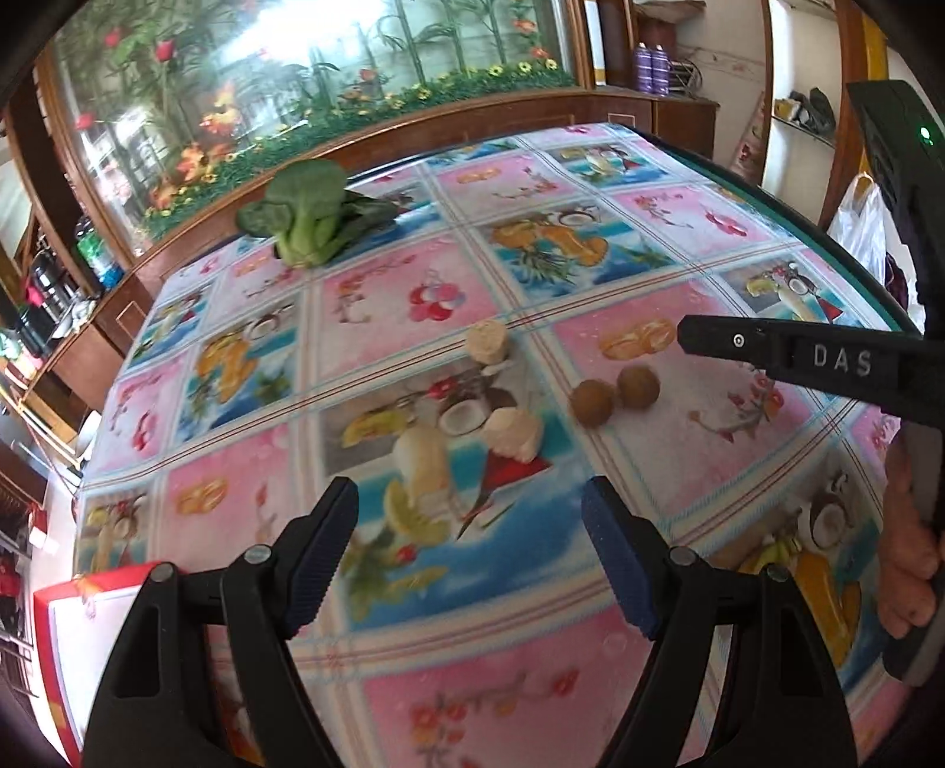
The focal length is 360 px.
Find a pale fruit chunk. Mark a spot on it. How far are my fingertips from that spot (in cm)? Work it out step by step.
Where the fingertips would meet: at (467, 484), depth: about 13.1 cm
Pale fruit chunk: at (513, 434), depth: about 15.1 cm
Ahead = object depth - fingertip depth = 15.1 - 13.1 = 2.0 cm
Right of the fingertips: about 1.9 cm
Down from the fingertips: about -1.6 cm
Straight-line distance = sqrt(ahead^2 + right^2 + down^2) = sqrt(2.0^2 + 1.9^2 + (-1.6)^2) = 3.2 cm
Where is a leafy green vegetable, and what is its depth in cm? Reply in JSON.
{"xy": [313, 215], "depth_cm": 27.9}
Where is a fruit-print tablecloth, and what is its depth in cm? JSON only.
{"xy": [413, 679], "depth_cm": 11.0}
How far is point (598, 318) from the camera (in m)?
0.206
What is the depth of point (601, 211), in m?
0.287
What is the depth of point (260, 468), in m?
0.185
